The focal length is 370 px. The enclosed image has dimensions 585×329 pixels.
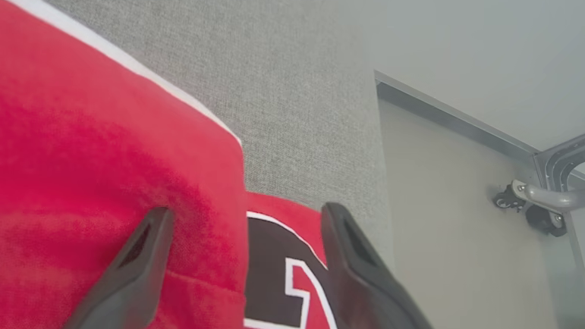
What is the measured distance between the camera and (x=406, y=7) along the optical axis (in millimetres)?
631

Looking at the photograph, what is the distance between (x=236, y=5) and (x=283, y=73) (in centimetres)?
5.6

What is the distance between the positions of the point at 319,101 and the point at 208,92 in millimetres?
82

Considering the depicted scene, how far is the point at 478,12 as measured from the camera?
0.630 meters

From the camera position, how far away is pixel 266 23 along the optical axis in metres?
0.260

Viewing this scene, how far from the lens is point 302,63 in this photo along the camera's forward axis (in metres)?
0.264

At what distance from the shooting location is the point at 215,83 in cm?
20.8

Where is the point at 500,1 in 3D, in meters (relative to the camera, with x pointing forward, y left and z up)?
(0.609, -0.308, 0.243)

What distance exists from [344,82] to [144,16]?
0.146 meters

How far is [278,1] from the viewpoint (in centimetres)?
28.2

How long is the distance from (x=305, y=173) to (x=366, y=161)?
0.181 feet

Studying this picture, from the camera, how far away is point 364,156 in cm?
25.6

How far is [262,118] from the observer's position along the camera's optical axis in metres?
0.217

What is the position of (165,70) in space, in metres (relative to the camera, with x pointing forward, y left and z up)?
(0.192, 0.067, 0.049)

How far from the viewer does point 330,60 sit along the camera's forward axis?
0.286m

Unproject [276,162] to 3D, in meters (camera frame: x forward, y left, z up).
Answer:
(0.209, 0.009, 0.001)
